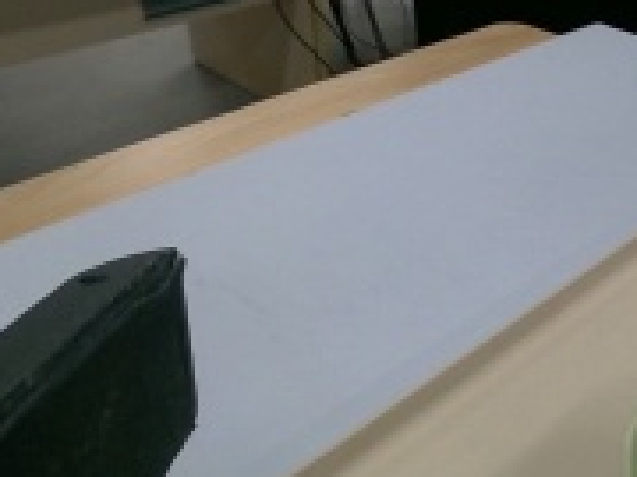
Give the 3D distance separating the surface at (5, 128) and the surface at (217, 189). (in metres)
1.50 metres

Give the 3D distance separating the surface at (224, 61) and the surface at (394, 143). (in metres)
1.52 metres

Give the 3D distance separating the surface at (468, 372) and the surface at (507, 40). (in metres)
0.44 metres

The surface at (217, 189) is how far from the camera (metres)?
0.44 metres

Report the depth value at the surface at (507, 40). (in metres)
0.66 metres

Range to the surface at (5, 128) (metres)?
1.80 metres

Range to the surface at (224, 61) (metres)?
1.93 metres

